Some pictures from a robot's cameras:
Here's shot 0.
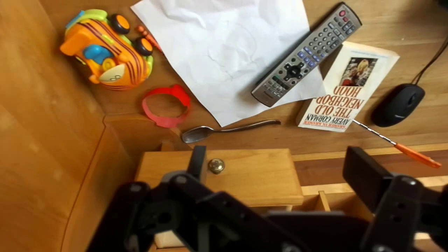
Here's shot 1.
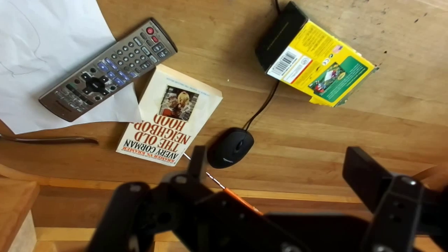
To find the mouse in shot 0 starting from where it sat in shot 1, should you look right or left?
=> right
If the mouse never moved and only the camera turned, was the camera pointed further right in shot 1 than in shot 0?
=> yes
